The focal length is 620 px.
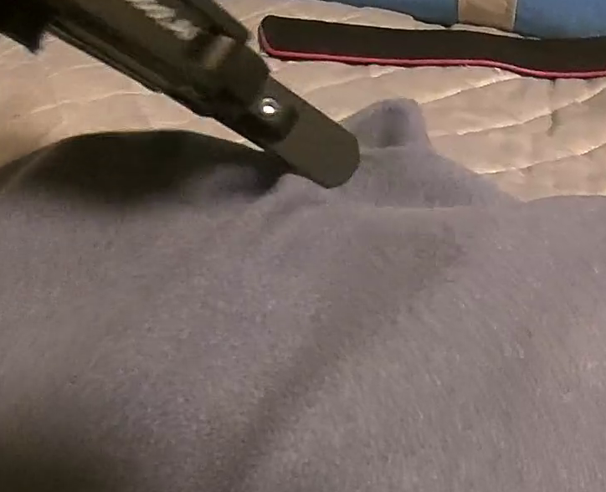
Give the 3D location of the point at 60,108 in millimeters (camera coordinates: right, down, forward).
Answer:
(-144, -86, 346)

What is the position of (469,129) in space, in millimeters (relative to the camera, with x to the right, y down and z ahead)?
(87, -65, 326)

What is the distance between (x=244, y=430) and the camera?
0.131 m

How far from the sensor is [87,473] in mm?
128

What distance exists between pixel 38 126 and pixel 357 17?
23.8cm

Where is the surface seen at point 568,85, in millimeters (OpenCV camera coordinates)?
(161, -107, 359)

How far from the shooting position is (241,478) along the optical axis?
12.3 cm

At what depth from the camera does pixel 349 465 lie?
4.84 inches

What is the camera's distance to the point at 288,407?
13.4 centimetres

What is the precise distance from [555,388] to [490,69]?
29.2 cm

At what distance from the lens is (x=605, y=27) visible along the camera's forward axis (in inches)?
15.57

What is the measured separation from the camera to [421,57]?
386 millimetres

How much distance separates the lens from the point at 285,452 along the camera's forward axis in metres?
0.126

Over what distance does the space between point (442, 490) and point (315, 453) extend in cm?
2.8

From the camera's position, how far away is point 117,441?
0.132m

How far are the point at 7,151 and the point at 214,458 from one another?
25.3cm
